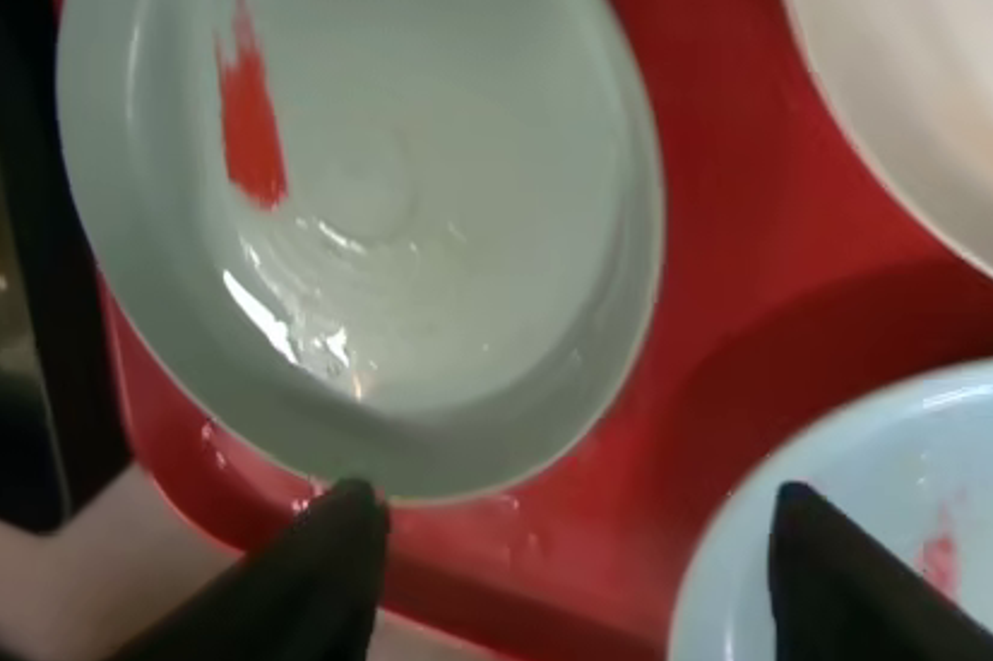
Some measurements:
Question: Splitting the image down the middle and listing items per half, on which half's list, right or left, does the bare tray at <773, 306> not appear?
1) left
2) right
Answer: 1

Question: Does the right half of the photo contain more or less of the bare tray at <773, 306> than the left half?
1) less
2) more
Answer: 2

